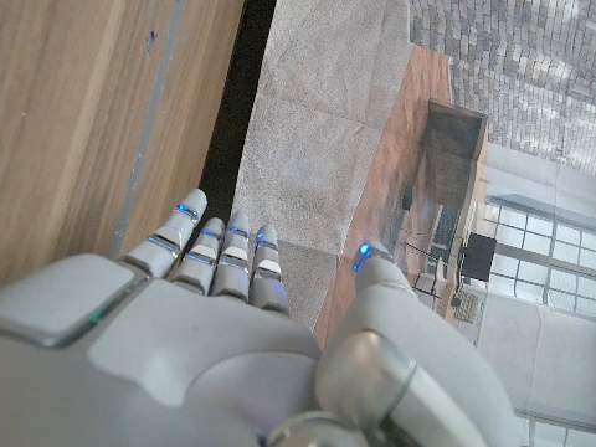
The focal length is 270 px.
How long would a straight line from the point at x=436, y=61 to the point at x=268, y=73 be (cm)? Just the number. 31.4
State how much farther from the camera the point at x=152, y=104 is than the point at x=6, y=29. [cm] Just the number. 13.2
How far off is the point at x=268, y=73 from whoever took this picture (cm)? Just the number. 47.1
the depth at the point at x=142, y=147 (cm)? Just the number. 23.1
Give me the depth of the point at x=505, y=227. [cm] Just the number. 53.3
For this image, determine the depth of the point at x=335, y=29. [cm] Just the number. 49.9
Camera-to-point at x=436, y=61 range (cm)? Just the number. 53.2
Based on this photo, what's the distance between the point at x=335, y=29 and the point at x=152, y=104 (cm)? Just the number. 39.6
